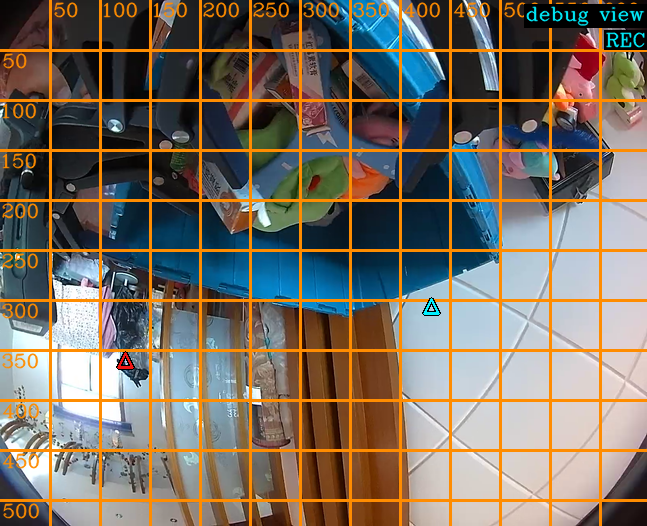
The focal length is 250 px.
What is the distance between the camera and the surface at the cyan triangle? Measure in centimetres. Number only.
74.0
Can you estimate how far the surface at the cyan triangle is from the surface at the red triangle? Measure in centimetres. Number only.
355.4
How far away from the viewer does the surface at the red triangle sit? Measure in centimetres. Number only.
224.5
